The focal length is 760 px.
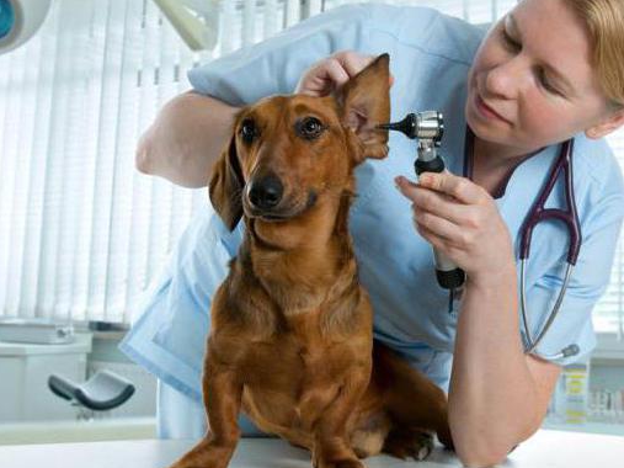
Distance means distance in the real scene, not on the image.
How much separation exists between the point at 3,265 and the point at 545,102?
3.77 meters

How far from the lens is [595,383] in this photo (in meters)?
2.77

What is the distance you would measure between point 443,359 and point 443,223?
0.37 meters

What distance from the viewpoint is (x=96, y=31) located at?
4.02 meters

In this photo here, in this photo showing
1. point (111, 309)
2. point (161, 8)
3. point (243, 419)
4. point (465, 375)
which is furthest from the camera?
point (111, 309)

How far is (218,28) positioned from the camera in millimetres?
3258

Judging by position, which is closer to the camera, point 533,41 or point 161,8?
point 533,41

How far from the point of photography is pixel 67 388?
2671mm

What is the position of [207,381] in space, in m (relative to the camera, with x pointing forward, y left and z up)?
(0.69, 0.10, -0.13)

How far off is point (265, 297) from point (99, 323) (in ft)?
10.5

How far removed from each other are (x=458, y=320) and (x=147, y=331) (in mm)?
481

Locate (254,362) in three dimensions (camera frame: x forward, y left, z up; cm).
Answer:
(68, 5, -12)

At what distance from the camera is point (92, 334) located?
3.66 meters

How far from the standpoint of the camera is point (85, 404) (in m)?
2.66

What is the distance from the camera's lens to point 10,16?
2045mm

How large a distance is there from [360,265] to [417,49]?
0.30 meters

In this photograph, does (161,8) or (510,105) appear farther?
(161,8)

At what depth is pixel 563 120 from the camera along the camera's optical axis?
2.88ft

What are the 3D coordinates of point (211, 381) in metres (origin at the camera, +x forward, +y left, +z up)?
(0.69, 0.09, -0.13)

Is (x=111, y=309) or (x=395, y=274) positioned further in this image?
(x=111, y=309)

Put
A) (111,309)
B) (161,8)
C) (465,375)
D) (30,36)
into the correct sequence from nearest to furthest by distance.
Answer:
(465,375)
(30,36)
(161,8)
(111,309)

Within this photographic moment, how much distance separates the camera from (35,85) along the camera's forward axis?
415 centimetres

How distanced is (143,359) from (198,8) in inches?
86.0
